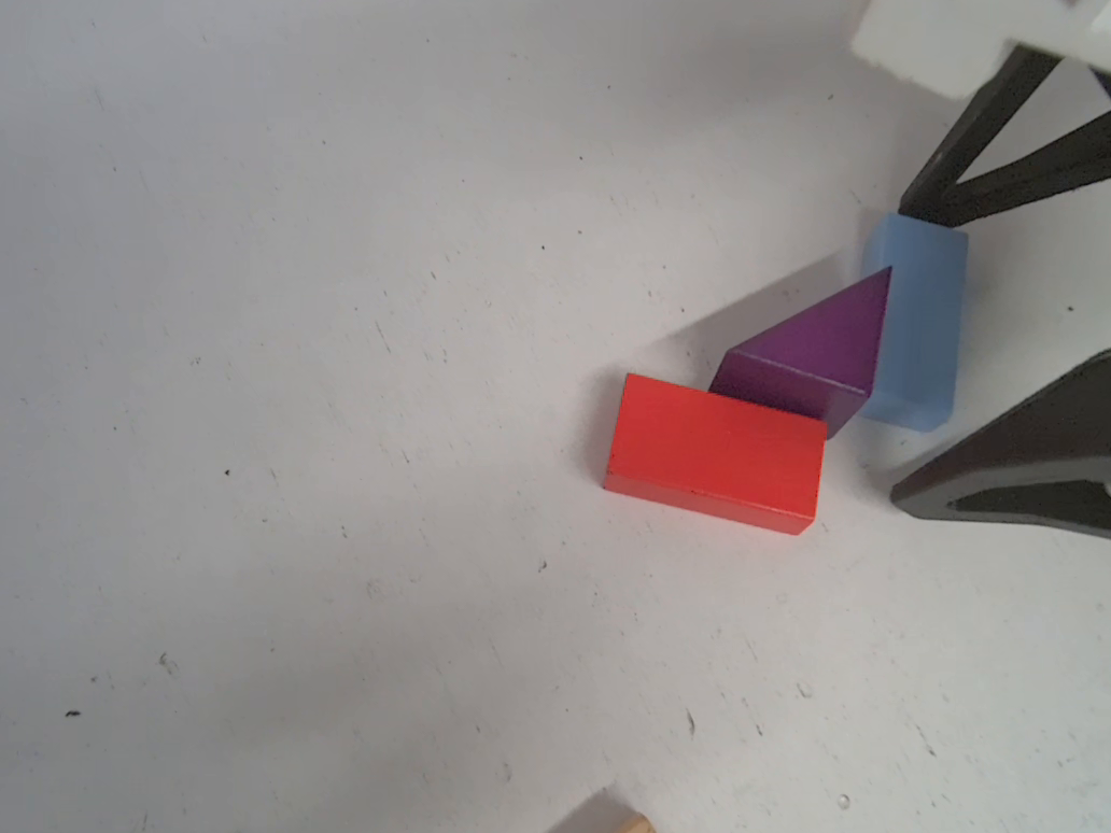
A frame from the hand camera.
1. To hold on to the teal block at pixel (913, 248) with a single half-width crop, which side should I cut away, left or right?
Left
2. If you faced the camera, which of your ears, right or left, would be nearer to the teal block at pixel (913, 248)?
Left
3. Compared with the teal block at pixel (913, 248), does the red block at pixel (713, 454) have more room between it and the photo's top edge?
Yes
